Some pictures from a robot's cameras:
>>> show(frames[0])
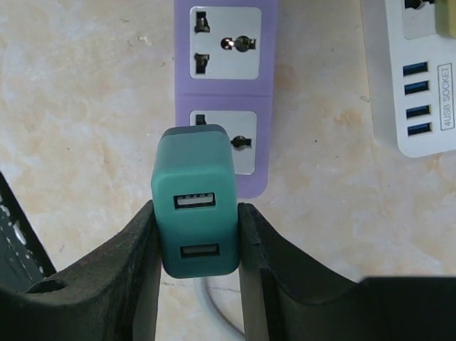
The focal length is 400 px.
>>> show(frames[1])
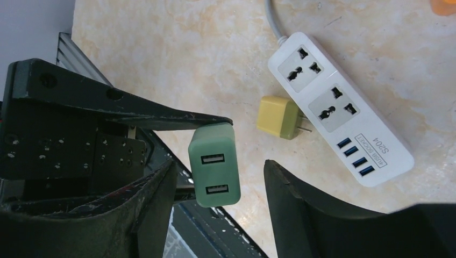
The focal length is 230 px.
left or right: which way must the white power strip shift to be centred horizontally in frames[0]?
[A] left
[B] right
A
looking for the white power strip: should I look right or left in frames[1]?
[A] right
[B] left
A
